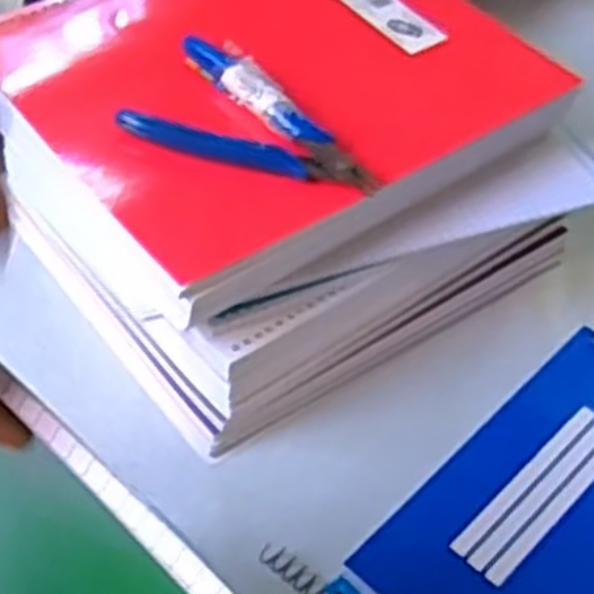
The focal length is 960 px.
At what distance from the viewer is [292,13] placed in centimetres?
51.6

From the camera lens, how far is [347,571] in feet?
1.37

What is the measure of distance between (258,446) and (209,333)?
2.66 inches

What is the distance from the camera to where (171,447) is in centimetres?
45.6

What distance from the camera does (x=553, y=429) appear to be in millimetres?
480

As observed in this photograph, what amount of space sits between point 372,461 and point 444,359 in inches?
3.27

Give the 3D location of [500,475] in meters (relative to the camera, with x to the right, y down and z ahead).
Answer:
(0.094, 0.084, 0.459)

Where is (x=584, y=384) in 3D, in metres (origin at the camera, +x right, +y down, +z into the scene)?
(0.143, 0.045, 0.502)

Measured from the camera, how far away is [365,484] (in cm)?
45.1

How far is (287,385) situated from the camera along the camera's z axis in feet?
1.52

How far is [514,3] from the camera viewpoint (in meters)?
0.75

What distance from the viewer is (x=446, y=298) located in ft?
1.72

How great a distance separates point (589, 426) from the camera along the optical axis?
0.48 m

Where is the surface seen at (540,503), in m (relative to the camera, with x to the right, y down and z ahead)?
(0.111, 0.096, 0.451)
